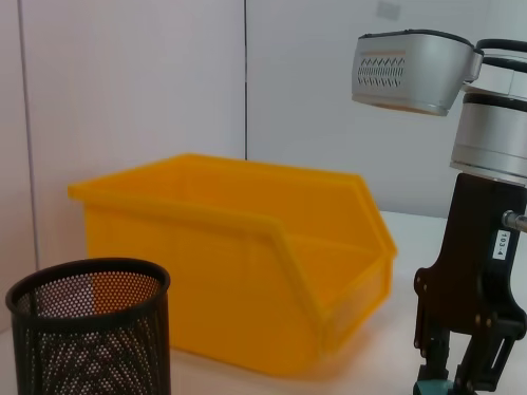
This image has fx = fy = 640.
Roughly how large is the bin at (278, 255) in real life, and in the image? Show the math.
Physical size ~ 23.8 cm
Opposite edges: (88, 246), (390, 285)
Apparent size = sqrt((390 - 88)**2 + (285 - 246)**2) = 305 px
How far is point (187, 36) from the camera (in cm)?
74.7
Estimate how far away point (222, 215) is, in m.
0.432
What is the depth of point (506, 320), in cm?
33.4
